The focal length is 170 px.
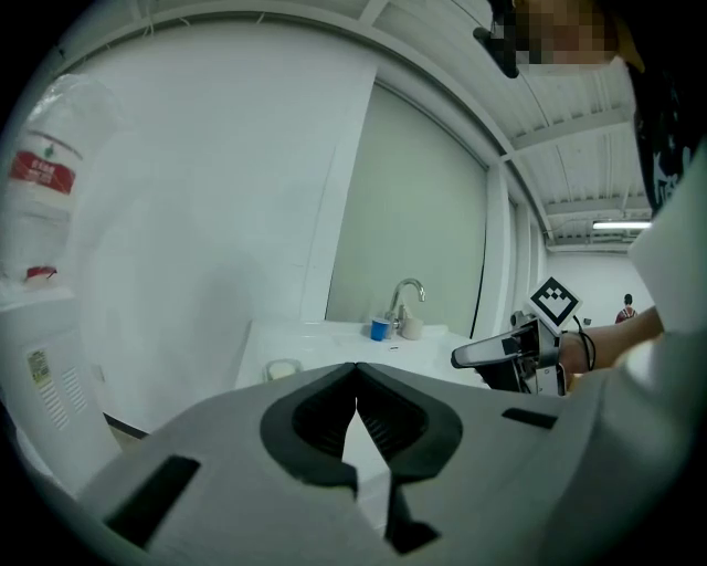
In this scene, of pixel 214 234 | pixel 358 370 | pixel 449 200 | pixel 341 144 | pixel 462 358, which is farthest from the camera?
pixel 449 200

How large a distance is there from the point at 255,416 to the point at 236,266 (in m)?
0.539

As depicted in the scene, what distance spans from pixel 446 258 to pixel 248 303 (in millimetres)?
1157

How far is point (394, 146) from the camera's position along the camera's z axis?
84.4cm

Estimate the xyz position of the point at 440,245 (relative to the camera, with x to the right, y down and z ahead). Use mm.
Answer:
(563, -240, 1023)

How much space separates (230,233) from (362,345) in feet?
1.844

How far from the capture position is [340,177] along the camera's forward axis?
57.2 centimetres

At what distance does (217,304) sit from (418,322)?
2.455ft

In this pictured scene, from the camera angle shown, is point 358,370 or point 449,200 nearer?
point 358,370

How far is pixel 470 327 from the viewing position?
1.306m

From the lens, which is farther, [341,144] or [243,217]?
[341,144]

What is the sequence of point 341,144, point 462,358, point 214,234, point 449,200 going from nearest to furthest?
point 462,358
point 214,234
point 341,144
point 449,200

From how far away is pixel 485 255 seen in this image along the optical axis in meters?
1.369

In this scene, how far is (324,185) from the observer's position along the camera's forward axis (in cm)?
55.4

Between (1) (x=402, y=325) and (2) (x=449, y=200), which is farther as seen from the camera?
(2) (x=449, y=200)

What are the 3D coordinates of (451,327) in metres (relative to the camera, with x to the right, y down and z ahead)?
(0.733, 0.349, 1.150)

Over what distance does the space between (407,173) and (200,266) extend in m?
1.112

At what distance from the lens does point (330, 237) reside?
576mm

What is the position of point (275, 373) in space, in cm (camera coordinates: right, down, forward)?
(-15.1, 17.3, 27.6)

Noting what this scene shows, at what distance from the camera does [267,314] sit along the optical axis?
0.506m

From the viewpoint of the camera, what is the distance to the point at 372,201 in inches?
31.14

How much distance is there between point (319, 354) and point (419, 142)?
4.597ft

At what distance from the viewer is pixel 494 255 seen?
1303mm
